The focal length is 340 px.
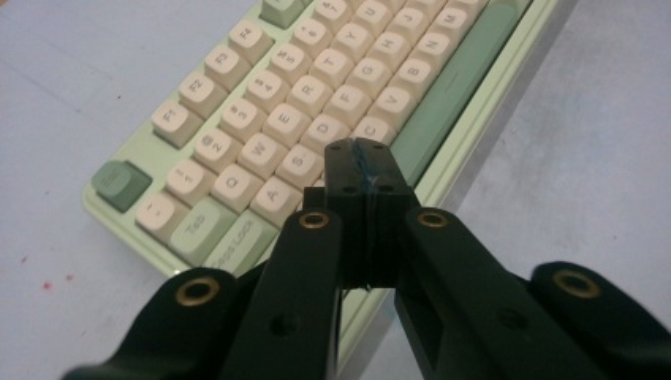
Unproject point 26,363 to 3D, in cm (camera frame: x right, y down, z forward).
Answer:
(-14.6, 8.1, 16.1)

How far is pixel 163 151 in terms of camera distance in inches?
6.44

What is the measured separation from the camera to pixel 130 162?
0.163m

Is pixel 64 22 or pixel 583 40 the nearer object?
pixel 583 40

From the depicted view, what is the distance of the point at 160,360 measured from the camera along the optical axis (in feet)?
0.159

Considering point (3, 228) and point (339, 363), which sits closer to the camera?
point (339, 363)

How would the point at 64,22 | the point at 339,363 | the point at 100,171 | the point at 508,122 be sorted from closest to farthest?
the point at 339,363 → the point at 100,171 → the point at 508,122 → the point at 64,22

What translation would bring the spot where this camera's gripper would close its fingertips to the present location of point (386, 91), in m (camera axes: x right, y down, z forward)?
(0.019, -0.041, 0.051)

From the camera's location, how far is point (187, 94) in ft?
0.534

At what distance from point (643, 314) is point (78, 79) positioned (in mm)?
305

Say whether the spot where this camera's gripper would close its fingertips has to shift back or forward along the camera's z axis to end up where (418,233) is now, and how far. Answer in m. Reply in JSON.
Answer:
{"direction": "back", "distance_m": 0.033}

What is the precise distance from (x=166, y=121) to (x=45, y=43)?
185 millimetres

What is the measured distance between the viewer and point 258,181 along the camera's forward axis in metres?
0.151

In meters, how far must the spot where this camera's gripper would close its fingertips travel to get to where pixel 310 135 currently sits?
0.053

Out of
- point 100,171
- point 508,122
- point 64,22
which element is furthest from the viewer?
point 64,22

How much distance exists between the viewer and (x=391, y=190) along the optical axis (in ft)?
0.287

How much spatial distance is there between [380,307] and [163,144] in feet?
0.416

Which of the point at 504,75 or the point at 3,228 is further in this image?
the point at 3,228

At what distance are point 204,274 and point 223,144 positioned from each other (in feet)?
0.327

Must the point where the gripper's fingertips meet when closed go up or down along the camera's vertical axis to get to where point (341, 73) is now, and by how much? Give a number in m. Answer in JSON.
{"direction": "up", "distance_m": 0.052}

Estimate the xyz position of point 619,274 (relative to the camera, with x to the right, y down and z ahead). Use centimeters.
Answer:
(11.8, 3.5, 14.2)

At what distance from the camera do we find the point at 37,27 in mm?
264

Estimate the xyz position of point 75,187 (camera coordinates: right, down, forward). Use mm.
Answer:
(-152, -2, 199)

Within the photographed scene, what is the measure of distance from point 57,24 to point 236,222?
0.826 ft

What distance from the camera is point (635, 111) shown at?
6.66 inches

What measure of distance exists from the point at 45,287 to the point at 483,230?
0.220 metres

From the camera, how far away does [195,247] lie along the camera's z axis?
5.49 inches
